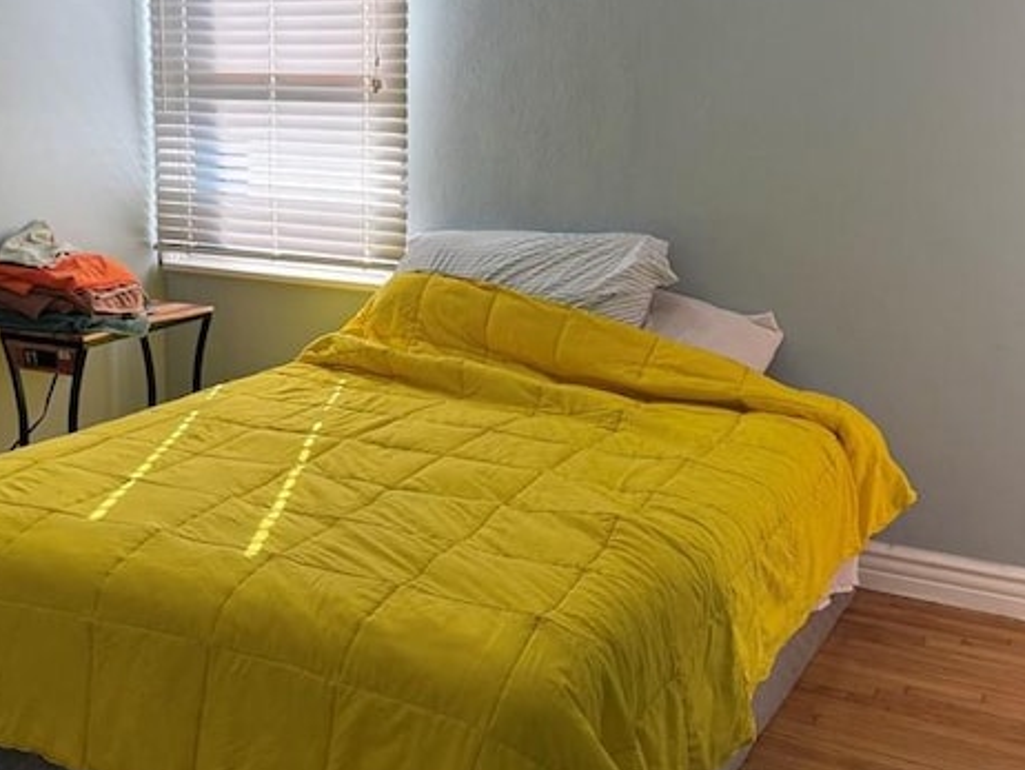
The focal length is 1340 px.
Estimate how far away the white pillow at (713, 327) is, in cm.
350.8
